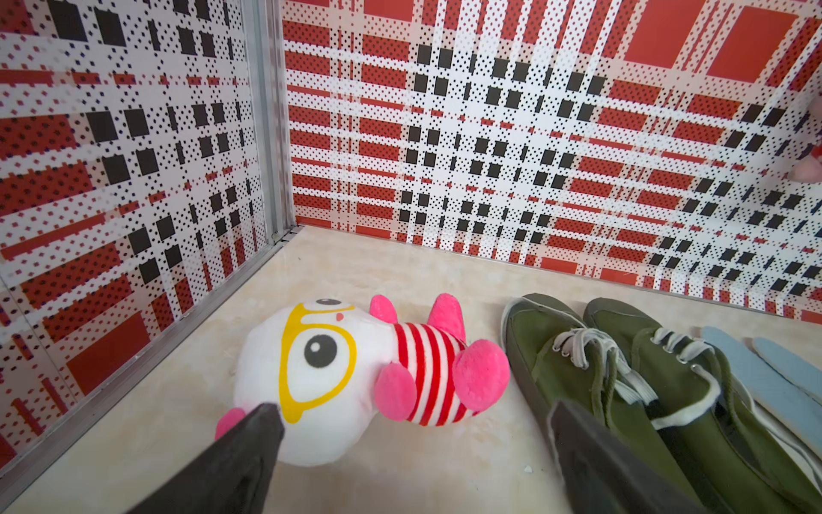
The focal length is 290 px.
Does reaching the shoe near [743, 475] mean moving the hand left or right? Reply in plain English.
Should be right.
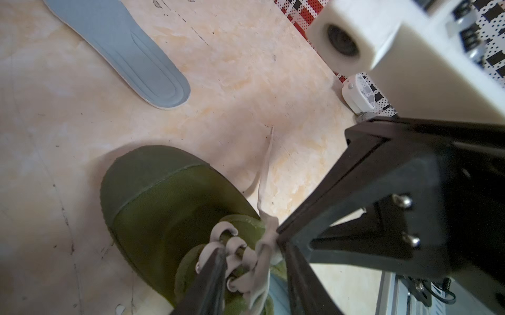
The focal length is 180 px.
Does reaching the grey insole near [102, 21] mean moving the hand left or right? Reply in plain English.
Should be left.
